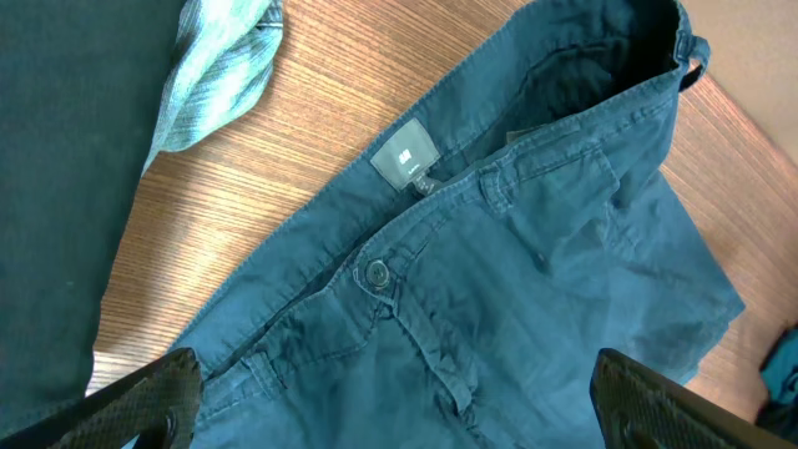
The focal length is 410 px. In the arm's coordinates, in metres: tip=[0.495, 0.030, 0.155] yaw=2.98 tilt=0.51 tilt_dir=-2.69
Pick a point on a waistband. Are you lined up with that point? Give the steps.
Waistband: at (283, 268)
Going straight down, the gripper lands at: (285, 238)
Error right in the image ≈ -0.002 m
Error up in the image ≈ -0.018 m
Image right, in the arm's axes = (cos(yaw), sin(yaw)) = (cos(2.98), sin(2.98)) = (-0.987, 0.161)
Image up, in the arm's axes = (-sin(yaw), cos(yaw)) = (-0.161, -0.987)
Move = error right × image right + error up × image up = -0.002 × (-0.987, 0.161) + (-0.018) × (-0.161, -0.987) = (0.005, 0.017) m
Goal = tip + move = (0.495, 0.030) + (0.005, 0.017) = (0.500, 0.047) m
Distance to move = √(0.005² + 0.017²) = 0.018 m
Lined up (within 0.02 m)? 0.018 < 0.02, so yes
